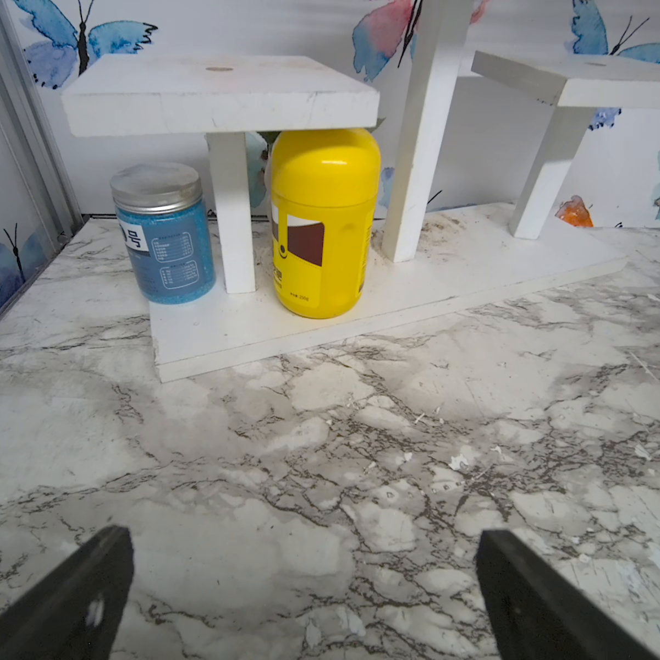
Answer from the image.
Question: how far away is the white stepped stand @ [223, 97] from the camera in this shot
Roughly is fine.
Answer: Roughly 17 centimetres.

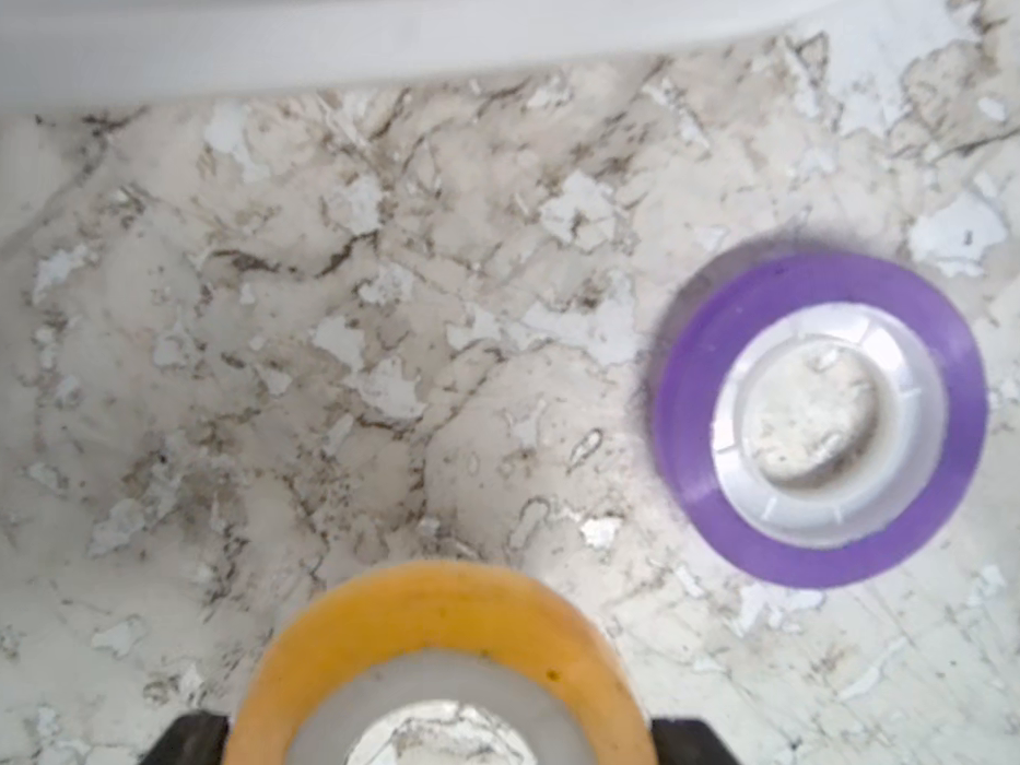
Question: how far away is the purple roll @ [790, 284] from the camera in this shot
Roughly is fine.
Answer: Roughly 12 centimetres.

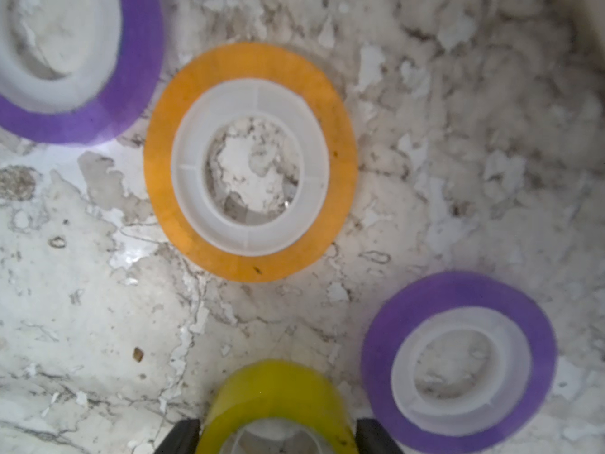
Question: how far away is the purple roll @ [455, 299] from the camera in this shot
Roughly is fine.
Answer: Roughly 8 centimetres.

